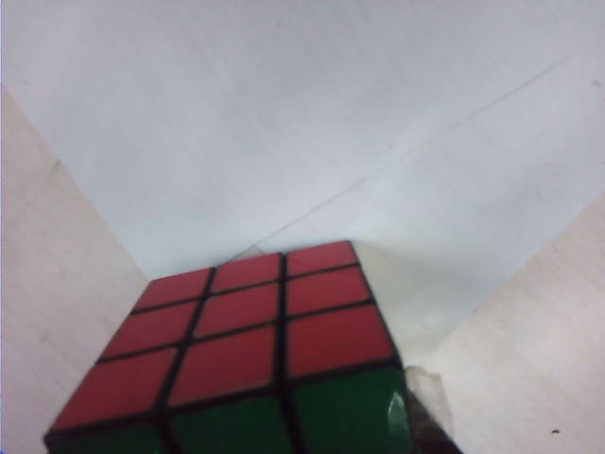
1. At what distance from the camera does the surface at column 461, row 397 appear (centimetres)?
13.2 centimetres.
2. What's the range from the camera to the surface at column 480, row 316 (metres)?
0.122 metres from the camera.
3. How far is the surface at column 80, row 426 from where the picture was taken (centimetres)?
The camera is 7.0 centimetres from the surface at column 80, row 426.
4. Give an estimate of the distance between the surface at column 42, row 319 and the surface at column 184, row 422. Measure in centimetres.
My estimate is 11.6 centimetres.
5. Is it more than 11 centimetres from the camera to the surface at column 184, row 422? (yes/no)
no
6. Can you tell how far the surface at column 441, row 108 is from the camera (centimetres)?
About 10.7 centimetres from the camera.
